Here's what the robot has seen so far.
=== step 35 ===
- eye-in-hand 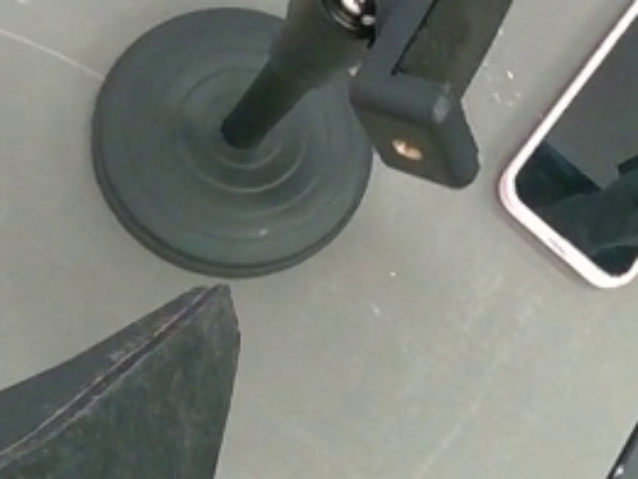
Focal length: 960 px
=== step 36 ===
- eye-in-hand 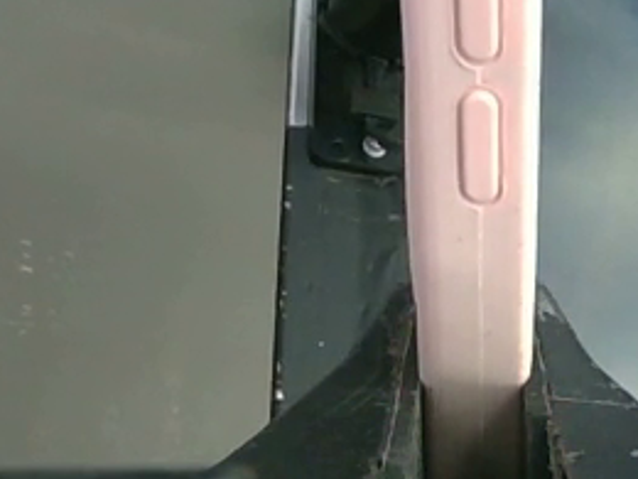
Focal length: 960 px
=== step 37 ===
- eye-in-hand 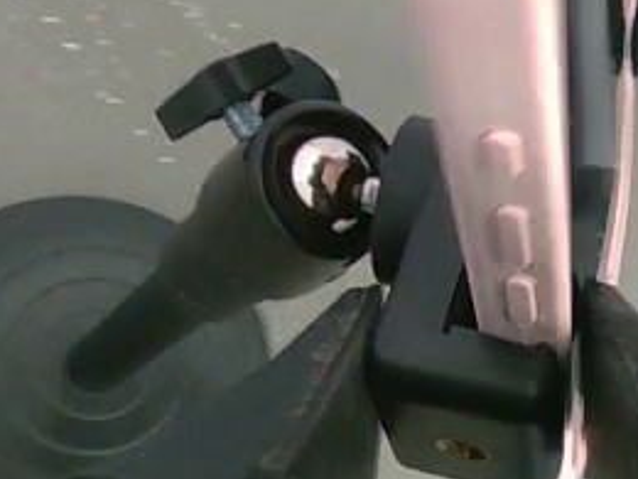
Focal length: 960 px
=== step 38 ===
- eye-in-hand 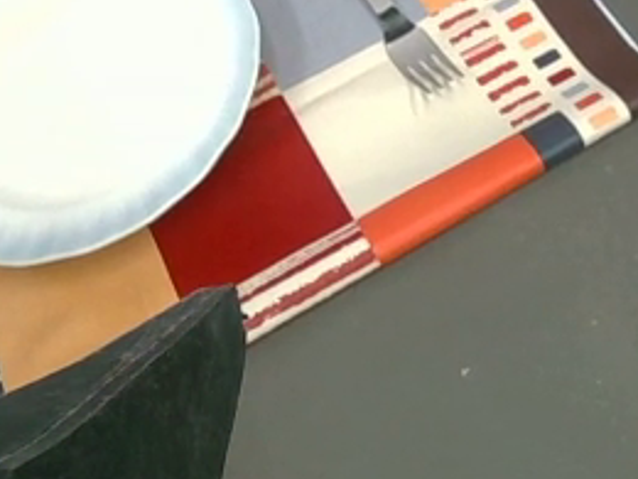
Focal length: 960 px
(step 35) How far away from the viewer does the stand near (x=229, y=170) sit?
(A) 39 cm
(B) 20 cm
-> A
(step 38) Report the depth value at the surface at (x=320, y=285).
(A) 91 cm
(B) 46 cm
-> B
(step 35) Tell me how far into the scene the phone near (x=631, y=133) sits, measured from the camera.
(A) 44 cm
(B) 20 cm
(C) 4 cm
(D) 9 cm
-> A
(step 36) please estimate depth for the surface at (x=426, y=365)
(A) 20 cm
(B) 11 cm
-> B
